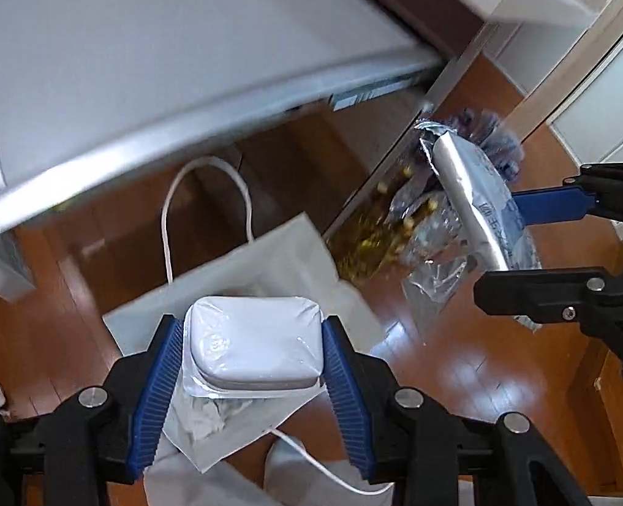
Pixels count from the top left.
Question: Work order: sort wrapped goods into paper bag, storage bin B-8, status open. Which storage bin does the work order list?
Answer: Bin B-8

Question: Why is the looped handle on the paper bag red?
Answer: It isn't red; it's white.

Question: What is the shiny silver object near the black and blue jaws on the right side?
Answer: It is a silver foil packet with some printing on it.

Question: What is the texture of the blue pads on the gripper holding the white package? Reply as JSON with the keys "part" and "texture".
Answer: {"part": "blue gripper pads", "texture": "ridged"}

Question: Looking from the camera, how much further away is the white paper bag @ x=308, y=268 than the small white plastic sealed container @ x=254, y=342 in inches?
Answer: 12.6

